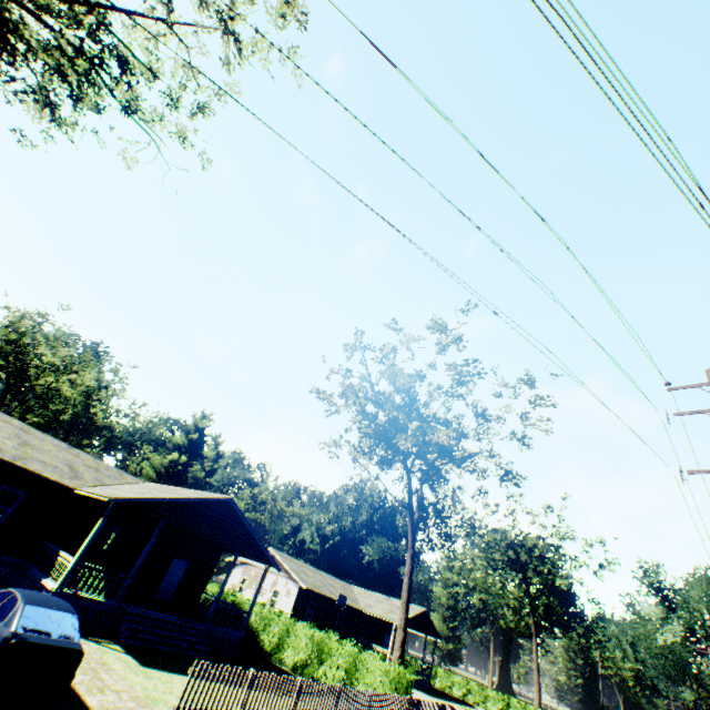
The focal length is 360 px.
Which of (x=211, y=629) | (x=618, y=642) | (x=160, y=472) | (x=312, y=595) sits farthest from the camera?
(x=618, y=642)

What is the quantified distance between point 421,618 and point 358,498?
26366 mm

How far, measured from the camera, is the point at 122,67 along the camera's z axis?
12898 millimetres

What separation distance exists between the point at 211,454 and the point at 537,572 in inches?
2195

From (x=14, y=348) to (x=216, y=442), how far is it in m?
34.4

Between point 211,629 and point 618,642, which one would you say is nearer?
point 211,629

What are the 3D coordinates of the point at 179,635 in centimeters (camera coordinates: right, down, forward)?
(-816, 1299, 1647)

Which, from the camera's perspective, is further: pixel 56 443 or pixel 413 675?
pixel 56 443

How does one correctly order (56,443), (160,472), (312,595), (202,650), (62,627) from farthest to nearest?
1. (160,472)
2. (312,595)
3. (56,443)
4. (202,650)
5. (62,627)

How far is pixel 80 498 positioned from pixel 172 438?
45.3 m

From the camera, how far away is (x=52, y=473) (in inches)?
691

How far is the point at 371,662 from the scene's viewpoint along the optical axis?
63.6 feet

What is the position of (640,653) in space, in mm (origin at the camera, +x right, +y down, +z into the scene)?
(60653, 63480, 75375)

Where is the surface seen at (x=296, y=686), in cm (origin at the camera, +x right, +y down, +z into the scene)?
(-211, 1202, 1288)

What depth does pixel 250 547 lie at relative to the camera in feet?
67.9

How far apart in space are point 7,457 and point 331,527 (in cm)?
4837

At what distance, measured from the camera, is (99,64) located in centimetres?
1291

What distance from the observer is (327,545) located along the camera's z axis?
54.6 metres

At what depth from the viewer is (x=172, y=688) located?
11.8m

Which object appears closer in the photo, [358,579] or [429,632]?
[429,632]

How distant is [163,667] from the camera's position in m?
13.5

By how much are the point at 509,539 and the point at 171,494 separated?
42.6 metres

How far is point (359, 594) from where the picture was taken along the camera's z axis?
43.2 m
